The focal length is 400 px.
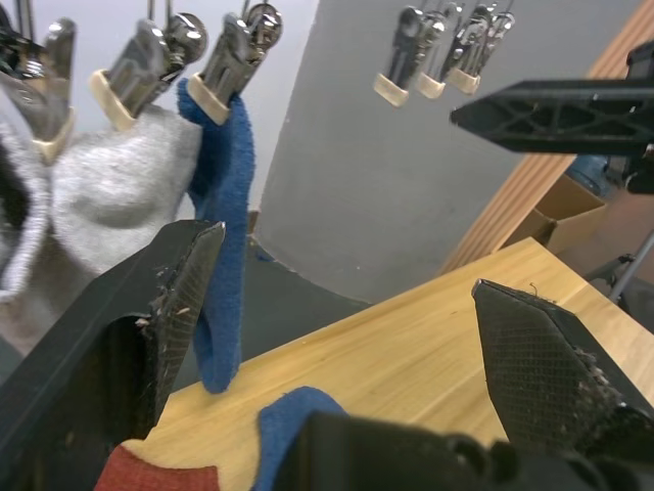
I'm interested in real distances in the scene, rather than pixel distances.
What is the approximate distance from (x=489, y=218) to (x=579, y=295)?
10.71 inches

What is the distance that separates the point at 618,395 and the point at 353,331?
13.10 inches

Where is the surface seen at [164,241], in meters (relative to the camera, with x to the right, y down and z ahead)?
(-0.031, 0.000, 0.077)

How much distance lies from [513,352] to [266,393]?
0.266 metres

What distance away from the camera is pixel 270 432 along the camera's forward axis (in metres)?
0.291

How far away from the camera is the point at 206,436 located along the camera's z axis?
281mm

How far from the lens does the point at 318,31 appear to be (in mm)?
826

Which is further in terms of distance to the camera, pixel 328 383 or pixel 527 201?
pixel 527 201

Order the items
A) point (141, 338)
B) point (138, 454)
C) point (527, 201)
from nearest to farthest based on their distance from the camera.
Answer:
point (141, 338) < point (138, 454) < point (527, 201)

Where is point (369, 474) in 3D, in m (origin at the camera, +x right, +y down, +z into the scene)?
(0.004, 0.022, 0.039)

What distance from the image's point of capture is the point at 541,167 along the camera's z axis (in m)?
0.680

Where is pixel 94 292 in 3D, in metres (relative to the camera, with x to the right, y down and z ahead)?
(-0.037, 0.008, 0.064)

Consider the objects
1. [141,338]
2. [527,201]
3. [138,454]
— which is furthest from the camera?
[527,201]

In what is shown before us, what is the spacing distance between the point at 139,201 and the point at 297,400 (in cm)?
21.0

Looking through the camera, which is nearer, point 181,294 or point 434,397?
point 181,294

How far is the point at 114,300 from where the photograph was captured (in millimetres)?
61

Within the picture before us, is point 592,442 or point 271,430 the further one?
point 271,430

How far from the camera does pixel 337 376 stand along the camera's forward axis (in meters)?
0.343

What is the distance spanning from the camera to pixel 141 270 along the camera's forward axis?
6.8cm

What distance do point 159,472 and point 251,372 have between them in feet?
0.311

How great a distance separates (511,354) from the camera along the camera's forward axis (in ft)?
0.275

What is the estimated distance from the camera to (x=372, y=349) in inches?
14.70
